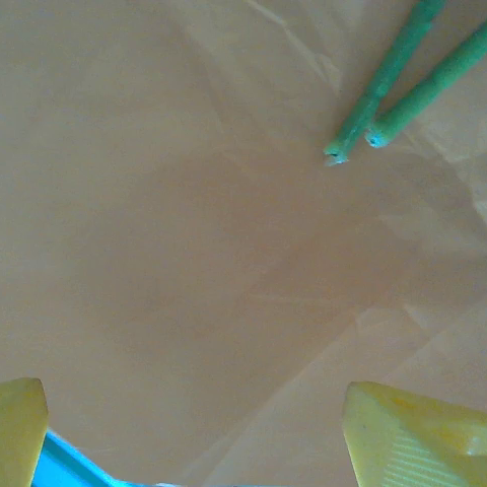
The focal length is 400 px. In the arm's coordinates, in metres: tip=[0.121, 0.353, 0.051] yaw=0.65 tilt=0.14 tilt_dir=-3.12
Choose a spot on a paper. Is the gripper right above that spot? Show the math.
Paper: at (135, 235)
Where the gripper would land: (209, 315)
Offset right in the image ≈ -0.024 m
Offset up in the image ≈ 0.027 m
Image right, in the arm's axes = (cos(yaw), sin(yaw)) = (cos(0.65), sin(0.65)) = (0.796, 0.605)
Image up, in the arm's axes = (-sin(yaw), cos(yaw)) = (-0.605, 0.796)
Move = offset right × image right + offset up × image up = -0.024 × (0.796, 0.605) + 0.027 × (-0.605, 0.796) = (-0.035, 0.007) m
Goal = tip + move = (0.121, 0.353) + (-0.035, 0.007) = (0.086, 0.360) m
Distance to move = √((-0.035)² + 0.007²) = 0.036 m
Lined up (within 0.02 m)? 0.036 ≥ 0.02, so no
